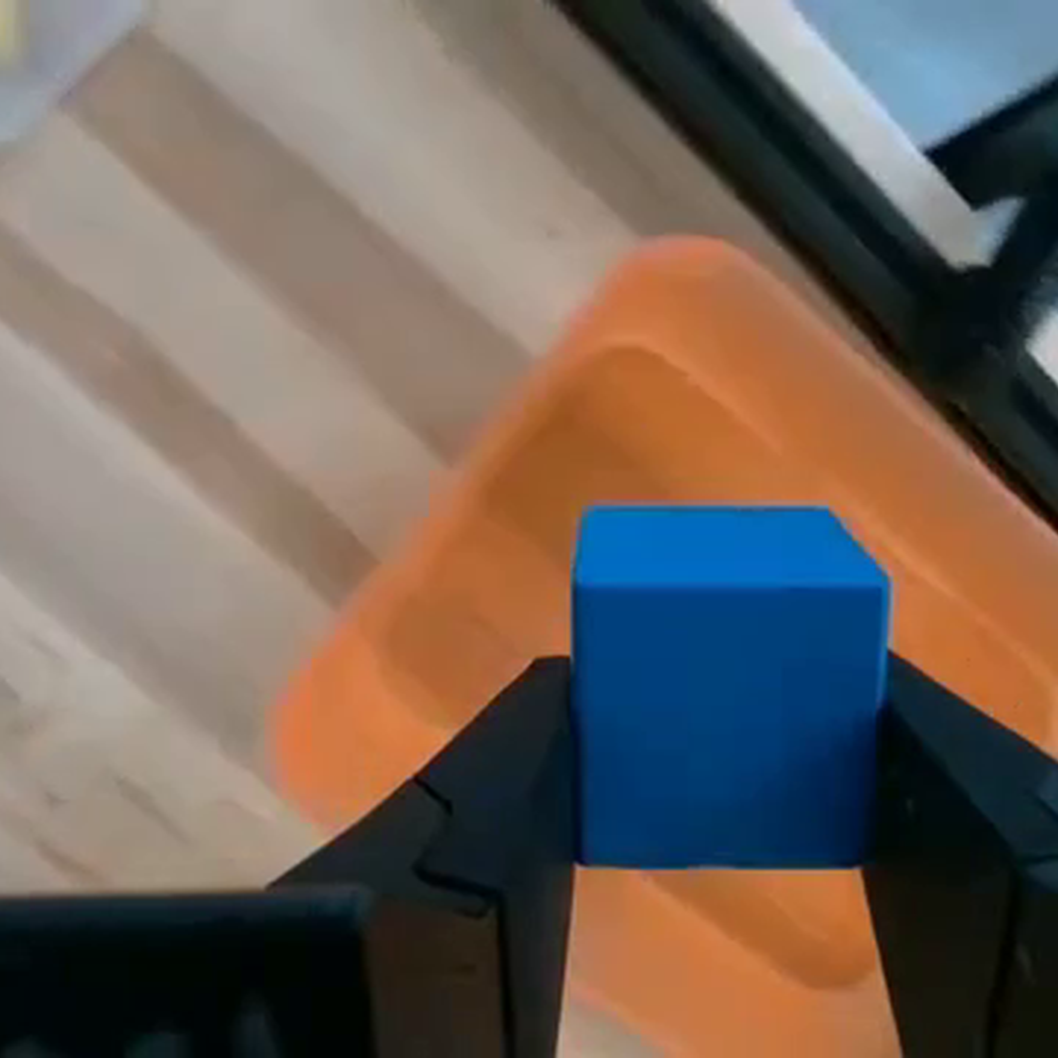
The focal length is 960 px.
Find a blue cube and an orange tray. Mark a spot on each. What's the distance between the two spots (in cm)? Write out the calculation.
Blue cube: at (727, 592), depth ≈ 8.8 cm
Orange tray: at (700, 398), depth ≈ 24.2 cm
Difference in the image plane ≈ 4.1 cm
Depth difference = 24.2 - 8.8 = 15.4 cm
Total distance = sqrt(difference in the image plane^2 + depth difference^2) = sqrt(4.1^2 + 15.4^2) = 15.9 cm
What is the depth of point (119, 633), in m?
0.224
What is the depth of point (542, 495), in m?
0.238
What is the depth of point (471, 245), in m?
0.230
